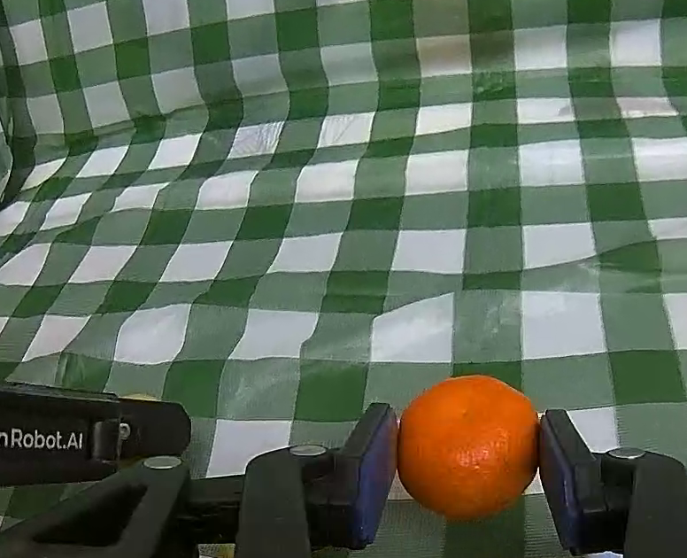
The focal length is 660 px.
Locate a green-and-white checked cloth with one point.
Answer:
[564,205]

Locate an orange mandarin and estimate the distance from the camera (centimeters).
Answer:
(468, 446), 13.2 centimeters

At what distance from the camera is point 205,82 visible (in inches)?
16.90

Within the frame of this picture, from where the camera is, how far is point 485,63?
0.39m

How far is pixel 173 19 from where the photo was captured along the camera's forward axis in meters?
0.41

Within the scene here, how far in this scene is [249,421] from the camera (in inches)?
10.20

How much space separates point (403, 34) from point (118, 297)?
0.23 meters

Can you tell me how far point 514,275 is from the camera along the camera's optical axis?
0.28 meters

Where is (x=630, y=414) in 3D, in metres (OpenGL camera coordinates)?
(0.101, -0.049, -0.217)

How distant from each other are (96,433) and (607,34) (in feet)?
1.19

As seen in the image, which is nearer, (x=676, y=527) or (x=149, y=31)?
(x=676, y=527)

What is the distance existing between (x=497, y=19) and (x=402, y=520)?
299 mm

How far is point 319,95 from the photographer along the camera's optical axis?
416mm

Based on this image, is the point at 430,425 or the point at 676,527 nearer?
the point at 676,527

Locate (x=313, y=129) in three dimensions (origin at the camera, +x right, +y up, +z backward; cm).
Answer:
(-2.0, 9.4, -41.3)

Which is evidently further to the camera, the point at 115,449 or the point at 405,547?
the point at 405,547

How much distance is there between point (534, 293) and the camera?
268 mm

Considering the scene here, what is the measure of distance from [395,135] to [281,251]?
0.11 m

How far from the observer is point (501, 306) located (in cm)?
26.5
